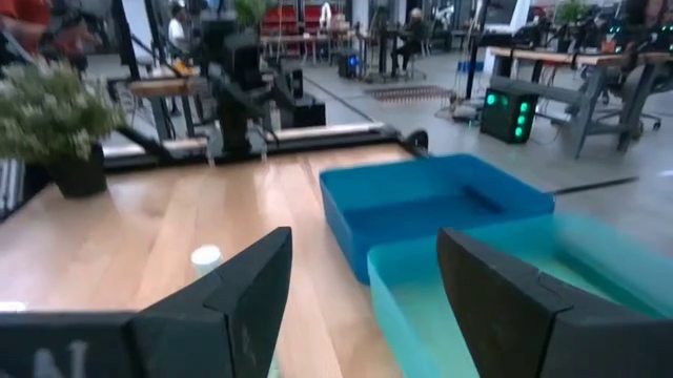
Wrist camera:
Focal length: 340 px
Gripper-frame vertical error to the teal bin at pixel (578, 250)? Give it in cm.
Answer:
The gripper should go 14.0 centimeters down.
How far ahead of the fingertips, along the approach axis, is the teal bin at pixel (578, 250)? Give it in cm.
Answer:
Around 22.6 centimeters forward.
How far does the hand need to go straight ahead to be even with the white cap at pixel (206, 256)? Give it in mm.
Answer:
Roughly 186 millimeters ahead of the tips.
